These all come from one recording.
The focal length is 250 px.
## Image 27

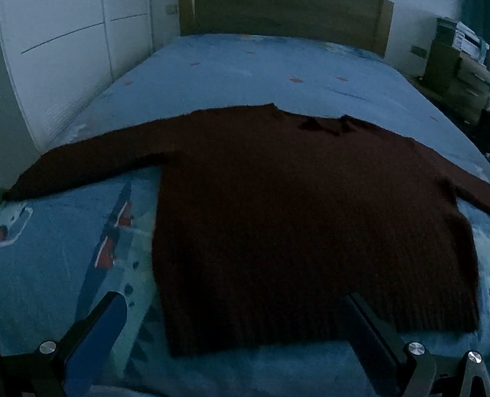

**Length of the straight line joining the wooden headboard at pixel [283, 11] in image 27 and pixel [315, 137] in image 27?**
About 171.6 cm.

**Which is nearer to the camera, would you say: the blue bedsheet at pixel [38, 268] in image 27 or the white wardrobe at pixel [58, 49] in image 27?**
The blue bedsheet.

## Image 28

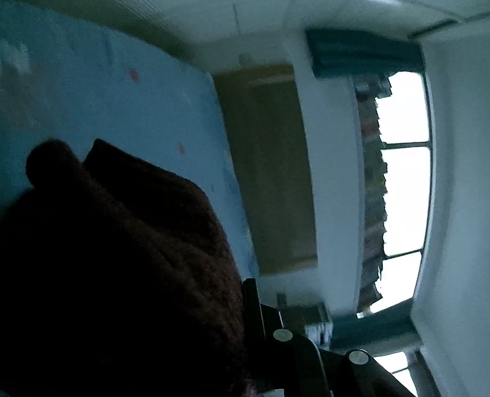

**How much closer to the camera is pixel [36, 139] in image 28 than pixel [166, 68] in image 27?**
67.4 cm.

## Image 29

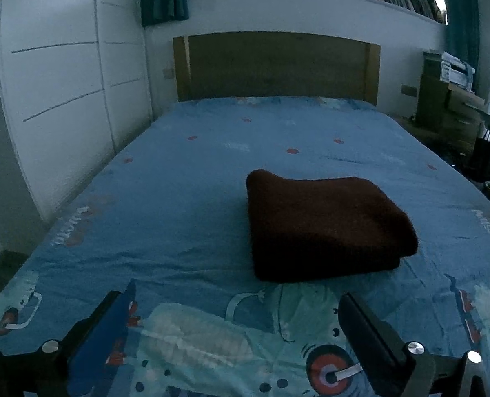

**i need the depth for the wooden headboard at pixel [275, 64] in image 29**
About 180.4 cm.

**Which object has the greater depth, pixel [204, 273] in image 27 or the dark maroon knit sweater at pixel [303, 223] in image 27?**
The dark maroon knit sweater at pixel [303, 223] in image 27.

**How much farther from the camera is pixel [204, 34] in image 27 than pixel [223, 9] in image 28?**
67.8 cm.

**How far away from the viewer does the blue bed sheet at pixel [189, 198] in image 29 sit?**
About 52.0 cm.

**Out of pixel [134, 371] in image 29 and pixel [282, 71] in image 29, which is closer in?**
Pixel [134, 371] in image 29.

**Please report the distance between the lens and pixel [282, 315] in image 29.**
About 28.2 cm.

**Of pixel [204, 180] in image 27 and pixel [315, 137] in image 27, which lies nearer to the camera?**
Pixel [204, 180] in image 27.

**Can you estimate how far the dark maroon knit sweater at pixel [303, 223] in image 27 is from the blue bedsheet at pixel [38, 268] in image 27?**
About 35.2 cm.

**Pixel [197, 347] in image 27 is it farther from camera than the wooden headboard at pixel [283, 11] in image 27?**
Nope.

